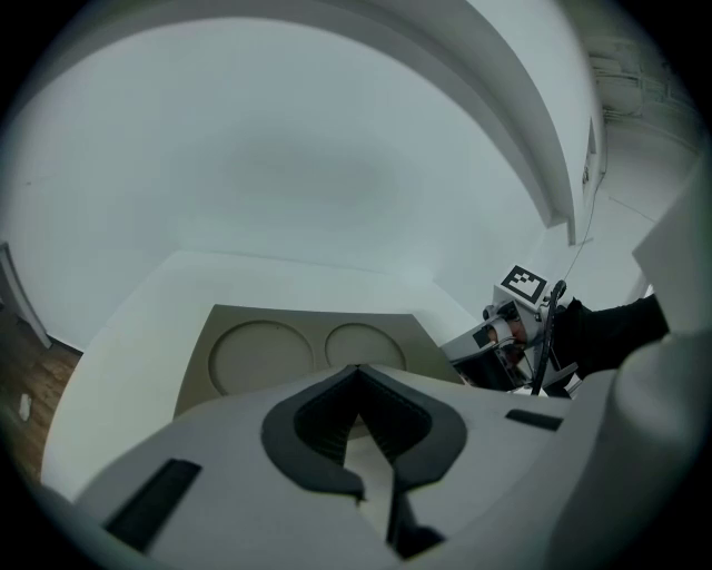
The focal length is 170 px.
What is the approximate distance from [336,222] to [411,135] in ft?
0.939

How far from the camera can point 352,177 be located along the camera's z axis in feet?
1.122

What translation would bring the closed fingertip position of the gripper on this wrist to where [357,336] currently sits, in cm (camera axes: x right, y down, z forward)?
(-0.6, 0.0, 5.6)

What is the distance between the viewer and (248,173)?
27.3 centimetres

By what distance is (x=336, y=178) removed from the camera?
0.334 metres

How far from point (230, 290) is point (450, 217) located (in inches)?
23.85

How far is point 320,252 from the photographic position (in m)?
0.419

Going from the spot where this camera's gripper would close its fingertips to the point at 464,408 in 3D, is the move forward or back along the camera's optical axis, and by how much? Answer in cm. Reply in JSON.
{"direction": "back", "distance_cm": 5.9}

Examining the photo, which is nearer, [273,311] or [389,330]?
[273,311]

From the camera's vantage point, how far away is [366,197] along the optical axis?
0.376 metres

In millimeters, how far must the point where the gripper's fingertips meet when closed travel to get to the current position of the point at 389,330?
83

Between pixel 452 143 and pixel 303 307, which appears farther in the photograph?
pixel 452 143

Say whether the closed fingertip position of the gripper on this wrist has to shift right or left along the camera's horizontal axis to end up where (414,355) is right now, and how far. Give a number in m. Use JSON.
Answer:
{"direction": "right", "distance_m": 0.053}

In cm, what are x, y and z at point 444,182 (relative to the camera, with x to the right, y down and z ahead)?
(25.3, -29.3, 40.6)

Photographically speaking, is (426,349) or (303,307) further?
(303,307)

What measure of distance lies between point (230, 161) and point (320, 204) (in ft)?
0.704

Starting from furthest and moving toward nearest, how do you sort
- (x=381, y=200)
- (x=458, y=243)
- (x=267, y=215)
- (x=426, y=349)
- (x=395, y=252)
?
(x=458, y=243) > (x=395, y=252) > (x=381, y=200) > (x=267, y=215) > (x=426, y=349)

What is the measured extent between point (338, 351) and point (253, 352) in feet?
0.234

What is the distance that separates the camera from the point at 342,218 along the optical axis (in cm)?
38.9

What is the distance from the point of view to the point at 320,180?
1.076 feet

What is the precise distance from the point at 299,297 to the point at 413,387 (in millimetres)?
261

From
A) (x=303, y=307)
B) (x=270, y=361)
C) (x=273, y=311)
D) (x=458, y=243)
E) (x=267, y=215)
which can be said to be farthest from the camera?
(x=458, y=243)

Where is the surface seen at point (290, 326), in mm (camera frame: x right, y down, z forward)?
(-60, 39, 147)

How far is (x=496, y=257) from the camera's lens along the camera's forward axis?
61.3cm

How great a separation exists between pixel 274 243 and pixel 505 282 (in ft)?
1.461

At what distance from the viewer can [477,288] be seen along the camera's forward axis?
0.595m

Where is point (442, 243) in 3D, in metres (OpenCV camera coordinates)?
(0.290, -0.139, 0.522)
